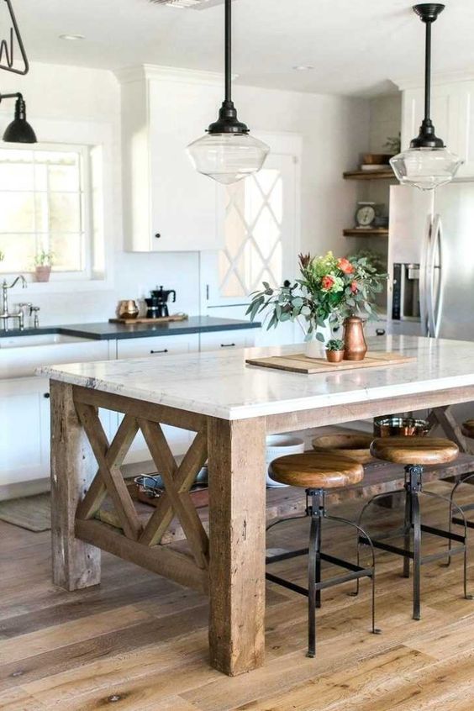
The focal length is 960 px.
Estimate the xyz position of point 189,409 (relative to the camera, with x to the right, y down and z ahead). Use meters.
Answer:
(-0.16, 0.18, 3.21)

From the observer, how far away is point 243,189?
7.23 metres

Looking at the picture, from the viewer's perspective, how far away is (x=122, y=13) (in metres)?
4.73

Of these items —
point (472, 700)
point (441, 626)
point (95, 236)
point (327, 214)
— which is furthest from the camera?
point (327, 214)

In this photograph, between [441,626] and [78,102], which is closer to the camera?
[441,626]

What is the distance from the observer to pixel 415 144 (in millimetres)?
4445

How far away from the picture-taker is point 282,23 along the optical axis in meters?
5.00

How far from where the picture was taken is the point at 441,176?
14.3ft

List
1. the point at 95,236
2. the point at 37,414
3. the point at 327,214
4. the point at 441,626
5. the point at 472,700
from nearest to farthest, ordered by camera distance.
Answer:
the point at 472,700 < the point at 441,626 < the point at 37,414 < the point at 95,236 < the point at 327,214

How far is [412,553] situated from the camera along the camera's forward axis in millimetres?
3834

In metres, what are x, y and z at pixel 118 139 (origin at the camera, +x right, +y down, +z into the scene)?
(-0.79, -1.45, 6.43)

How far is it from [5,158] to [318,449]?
3.06m

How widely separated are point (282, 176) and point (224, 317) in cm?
123

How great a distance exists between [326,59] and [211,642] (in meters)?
4.01

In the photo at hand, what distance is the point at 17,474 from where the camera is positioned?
17.8 ft

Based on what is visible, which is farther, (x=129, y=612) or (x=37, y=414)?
(x=37, y=414)

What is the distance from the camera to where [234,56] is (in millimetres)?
5910

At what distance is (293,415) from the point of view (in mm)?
3352

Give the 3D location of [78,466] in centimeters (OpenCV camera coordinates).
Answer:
(-66, 46, 395)

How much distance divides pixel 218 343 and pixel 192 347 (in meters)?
0.23

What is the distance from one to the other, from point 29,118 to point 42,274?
98 centimetres

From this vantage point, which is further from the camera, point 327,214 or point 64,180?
point 327,214

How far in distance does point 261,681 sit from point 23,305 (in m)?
3.46
